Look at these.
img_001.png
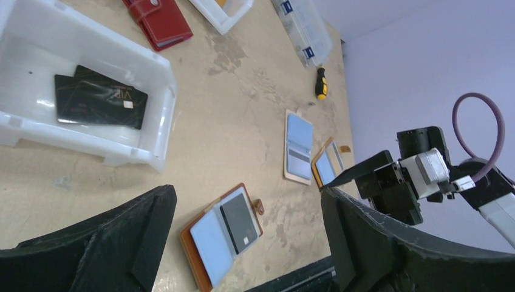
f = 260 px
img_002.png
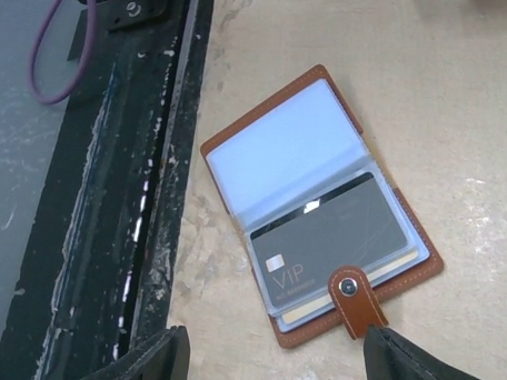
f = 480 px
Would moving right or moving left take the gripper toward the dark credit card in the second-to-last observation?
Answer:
left
